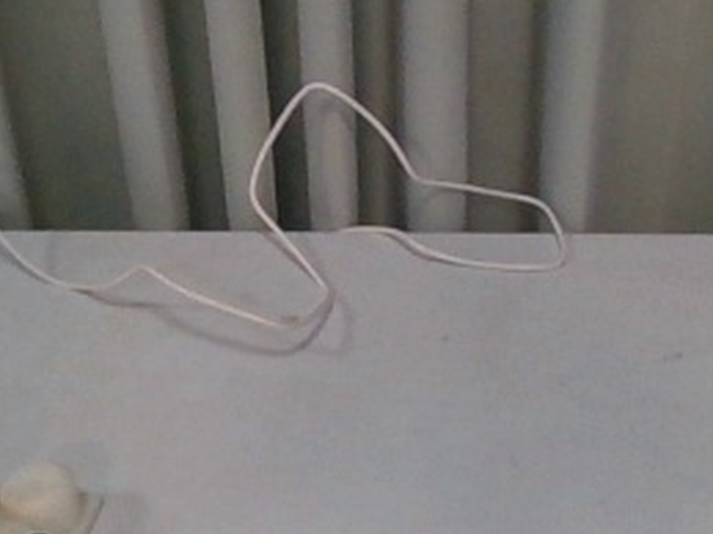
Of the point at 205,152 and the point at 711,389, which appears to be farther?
the point at 205,152

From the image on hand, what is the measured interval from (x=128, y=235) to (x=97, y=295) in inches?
2.60

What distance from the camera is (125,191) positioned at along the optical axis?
0.669 meters

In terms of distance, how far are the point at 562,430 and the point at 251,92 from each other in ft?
0.859

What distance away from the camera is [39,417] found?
46.6 cm

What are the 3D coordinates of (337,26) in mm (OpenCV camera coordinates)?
(-10, -125, 579)

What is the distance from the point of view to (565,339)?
1.665 feet

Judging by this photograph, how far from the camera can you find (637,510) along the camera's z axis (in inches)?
15.80

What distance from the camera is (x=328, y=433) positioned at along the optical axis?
44.9 centimetres

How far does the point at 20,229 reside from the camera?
2.047 feet

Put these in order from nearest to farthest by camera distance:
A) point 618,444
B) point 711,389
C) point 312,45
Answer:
point 618,444, point 711,389, point 312,45

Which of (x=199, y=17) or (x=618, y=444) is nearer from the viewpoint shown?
(x=618, y=444)

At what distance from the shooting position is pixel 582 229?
628mm

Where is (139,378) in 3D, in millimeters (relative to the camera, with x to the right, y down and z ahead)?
(-97, 50, 491)

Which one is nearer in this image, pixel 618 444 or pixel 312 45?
pixel 618 444

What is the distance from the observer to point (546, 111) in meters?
0.608

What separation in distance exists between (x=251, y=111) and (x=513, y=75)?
0.147m

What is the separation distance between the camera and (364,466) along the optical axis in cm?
43.0

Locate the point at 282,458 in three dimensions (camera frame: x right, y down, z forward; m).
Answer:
(-0.030, 0.077, 0.438)

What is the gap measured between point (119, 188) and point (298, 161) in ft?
0.392

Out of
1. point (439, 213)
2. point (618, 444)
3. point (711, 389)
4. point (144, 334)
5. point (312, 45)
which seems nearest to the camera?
point (618, 444)

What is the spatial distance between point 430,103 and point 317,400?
0.662ft

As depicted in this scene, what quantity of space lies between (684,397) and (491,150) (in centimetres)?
21.8
